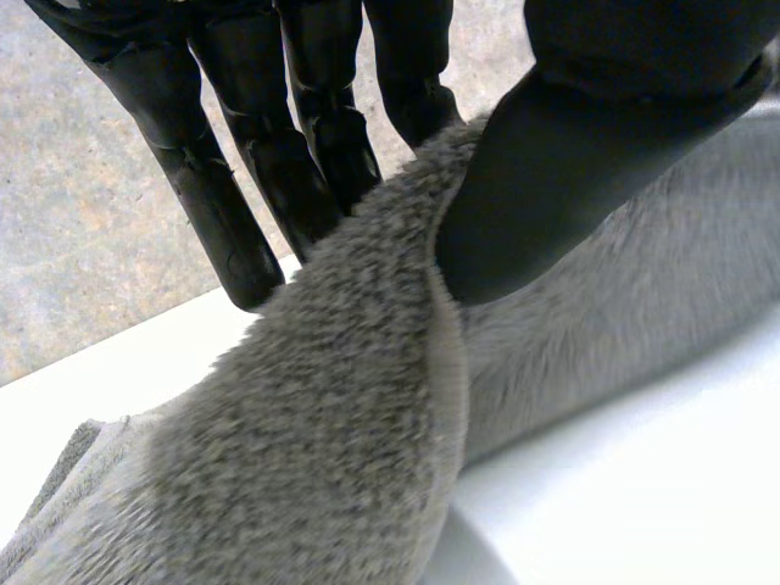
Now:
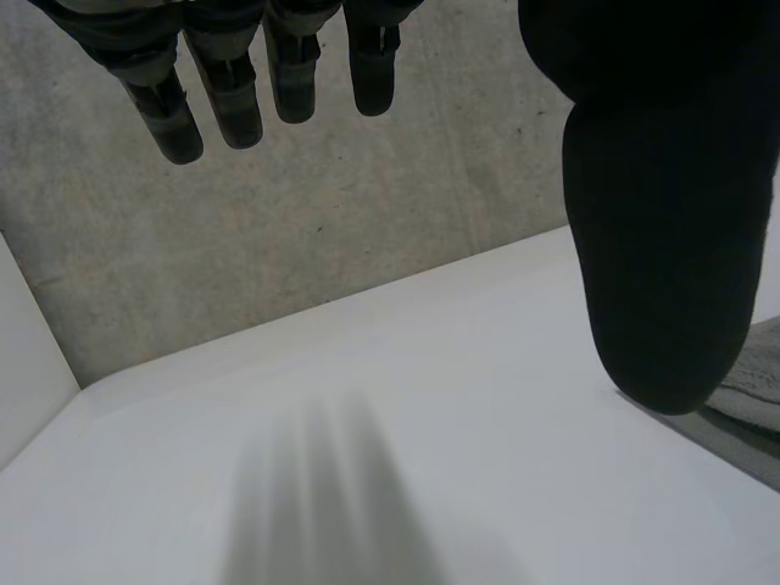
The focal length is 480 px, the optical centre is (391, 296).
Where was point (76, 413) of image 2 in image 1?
out of view
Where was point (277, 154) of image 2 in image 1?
[130, 150]
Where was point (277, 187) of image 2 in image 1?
[136, 183]
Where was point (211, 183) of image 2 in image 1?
[62, 186]
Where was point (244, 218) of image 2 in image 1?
[105, 219]
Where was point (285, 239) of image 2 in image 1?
[154, 235]
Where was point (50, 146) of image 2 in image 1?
out of view
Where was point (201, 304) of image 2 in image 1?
[73, 311]
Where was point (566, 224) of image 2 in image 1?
hidden
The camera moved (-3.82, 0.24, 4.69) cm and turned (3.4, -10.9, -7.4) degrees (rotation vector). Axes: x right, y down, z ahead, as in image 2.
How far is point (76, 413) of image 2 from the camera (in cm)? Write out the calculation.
In image 1: out of view, so can't triangulate
Estimated depth ≈ 51.6 cm
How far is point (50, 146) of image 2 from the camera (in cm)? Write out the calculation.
In image 1: out of view, so can't triangulate
Estimated depth ≈ 55.9 cm
